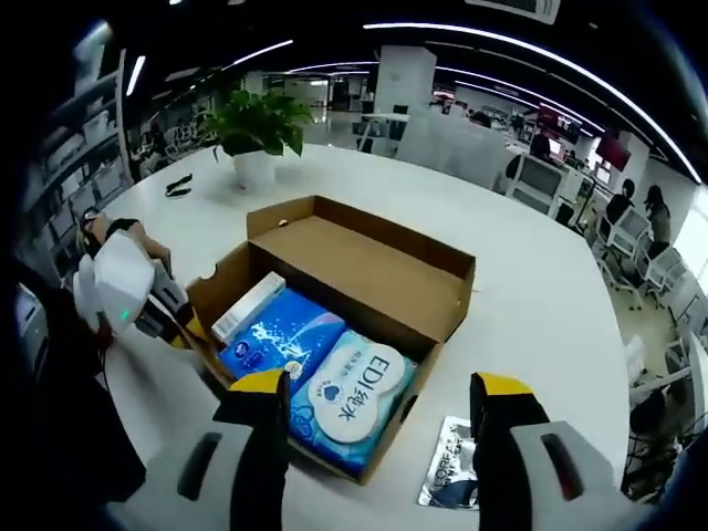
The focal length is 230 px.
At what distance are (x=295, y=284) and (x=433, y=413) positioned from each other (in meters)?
0.240

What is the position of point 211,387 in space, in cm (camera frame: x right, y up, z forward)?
(-20.9, -15.8, 22.8)

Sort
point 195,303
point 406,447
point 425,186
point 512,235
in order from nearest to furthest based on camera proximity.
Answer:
1. point 406,447
2. point 195,303
3. point 512,235
4. point 425,186

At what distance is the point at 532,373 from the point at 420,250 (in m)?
0.274

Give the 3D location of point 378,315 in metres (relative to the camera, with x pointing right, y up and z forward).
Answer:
(0.010, -0.049, 0.241)

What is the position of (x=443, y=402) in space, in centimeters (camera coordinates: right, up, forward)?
(9.4, -16.8, 25.1)

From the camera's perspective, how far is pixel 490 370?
0.926 feet

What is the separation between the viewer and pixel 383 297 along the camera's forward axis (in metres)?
0.260

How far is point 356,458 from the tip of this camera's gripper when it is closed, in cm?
12.0

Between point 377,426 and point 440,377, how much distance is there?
133 mm

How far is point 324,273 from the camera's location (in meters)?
0.276

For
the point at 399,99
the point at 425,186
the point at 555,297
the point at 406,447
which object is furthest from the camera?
the point at 399,99

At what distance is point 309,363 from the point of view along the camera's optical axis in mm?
223

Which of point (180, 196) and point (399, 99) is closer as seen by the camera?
point (180, 196)

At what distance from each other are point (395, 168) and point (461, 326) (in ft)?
2.286

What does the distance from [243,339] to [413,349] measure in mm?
190

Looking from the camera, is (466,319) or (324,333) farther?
(466,319)

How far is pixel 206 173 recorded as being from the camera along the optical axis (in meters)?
0.794

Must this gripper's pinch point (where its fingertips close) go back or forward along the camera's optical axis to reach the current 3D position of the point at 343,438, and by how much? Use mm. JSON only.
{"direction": "forward", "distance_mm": 35}

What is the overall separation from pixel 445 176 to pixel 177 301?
918 mm

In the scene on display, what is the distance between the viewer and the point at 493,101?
3.382 m

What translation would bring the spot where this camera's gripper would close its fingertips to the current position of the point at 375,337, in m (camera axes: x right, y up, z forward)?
(-0.004, -0.023, 0.131)

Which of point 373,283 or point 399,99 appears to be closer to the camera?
point 373,283

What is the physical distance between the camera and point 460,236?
52.3 centimetres

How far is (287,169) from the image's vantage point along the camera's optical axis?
0.781m

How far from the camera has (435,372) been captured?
282mm

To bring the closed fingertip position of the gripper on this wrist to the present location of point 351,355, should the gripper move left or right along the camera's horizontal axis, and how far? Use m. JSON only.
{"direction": "left", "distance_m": 0.030}
